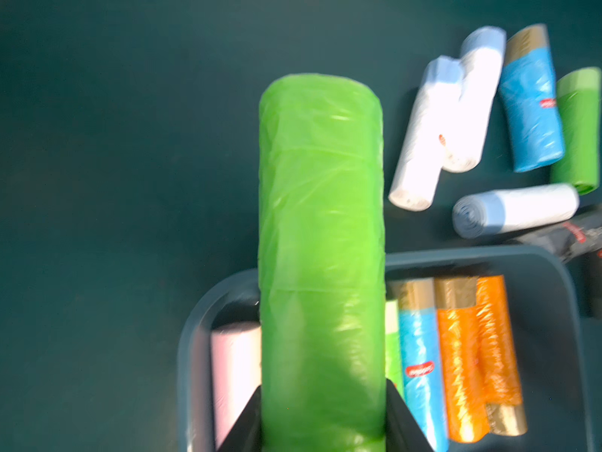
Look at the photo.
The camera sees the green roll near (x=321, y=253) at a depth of 3 inches.
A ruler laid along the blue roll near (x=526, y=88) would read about 6 inches.
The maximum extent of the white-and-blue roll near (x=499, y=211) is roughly 6 inches.
